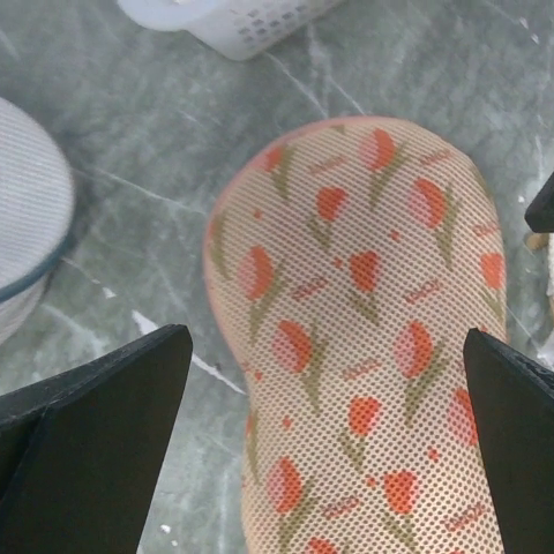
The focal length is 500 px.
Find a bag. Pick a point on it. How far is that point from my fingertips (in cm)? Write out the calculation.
Where the fingertips would meet: pixel (325, 338), depth ≈ 14.9 cm
Bag: pixel (354, 300), depth ≈ 28.9 cm
Ahead = object depth - fingertip depth = 28.9 - 14.9 = 14.0 cm
Right of the fingertips ≈ 1.1 cm
Down from the fingertips ≈ -0.6 cm
Distance = sqrt(ahead^2 + right^2 + down^2) = sqrt(14.0^2 + 1.1^2 + (-0.6)^2) = 14.1 cm
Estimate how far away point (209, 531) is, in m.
0.322
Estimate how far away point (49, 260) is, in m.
0.302
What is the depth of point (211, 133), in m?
0.368
